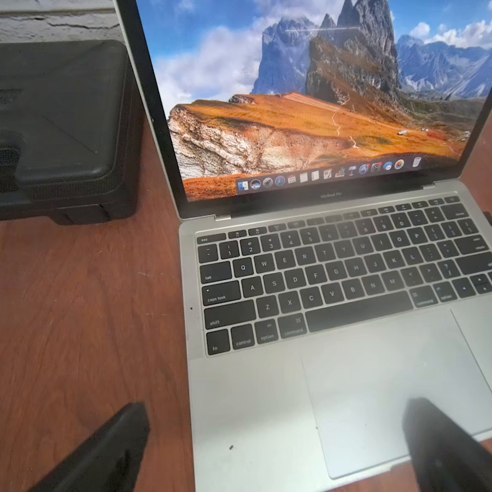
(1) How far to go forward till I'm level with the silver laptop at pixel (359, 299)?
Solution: 139 mm
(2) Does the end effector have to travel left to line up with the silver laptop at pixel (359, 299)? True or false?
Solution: false
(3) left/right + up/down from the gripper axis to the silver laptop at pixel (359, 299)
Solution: right by 72 mm, down by 57 mm
